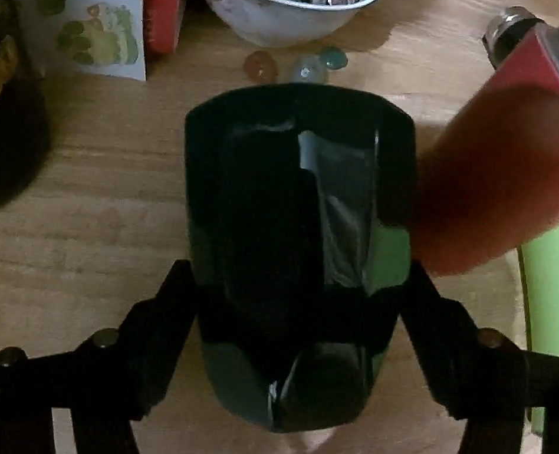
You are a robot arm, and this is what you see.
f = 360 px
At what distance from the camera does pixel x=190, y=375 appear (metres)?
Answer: 0.123 m
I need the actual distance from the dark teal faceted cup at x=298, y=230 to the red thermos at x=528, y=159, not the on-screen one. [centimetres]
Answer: 7.2 cm
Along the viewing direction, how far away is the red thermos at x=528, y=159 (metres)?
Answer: 0.088 m
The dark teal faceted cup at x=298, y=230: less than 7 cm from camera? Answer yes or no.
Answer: no
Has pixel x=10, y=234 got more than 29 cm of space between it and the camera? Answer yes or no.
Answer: no
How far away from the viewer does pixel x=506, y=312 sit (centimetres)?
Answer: 16.6 cm
